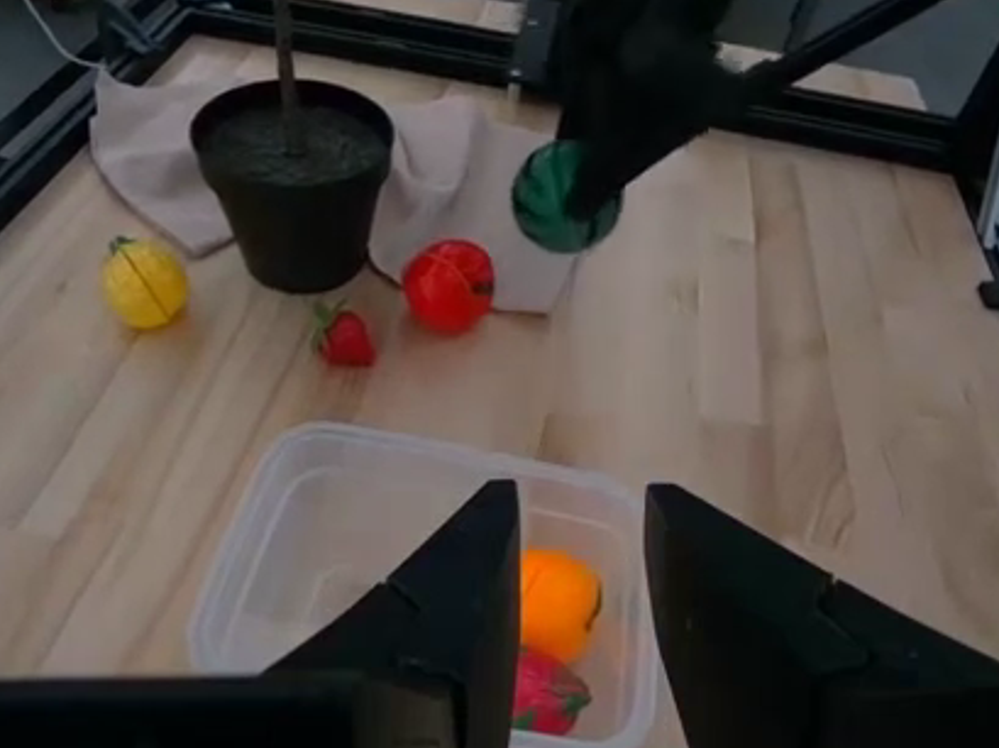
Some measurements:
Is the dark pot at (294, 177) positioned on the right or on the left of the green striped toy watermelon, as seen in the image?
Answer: left
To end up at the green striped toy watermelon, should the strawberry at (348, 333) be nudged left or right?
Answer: right
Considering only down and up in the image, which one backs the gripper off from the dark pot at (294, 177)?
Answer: down
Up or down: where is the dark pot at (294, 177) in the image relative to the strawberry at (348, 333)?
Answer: up
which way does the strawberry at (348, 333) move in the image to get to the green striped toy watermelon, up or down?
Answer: up
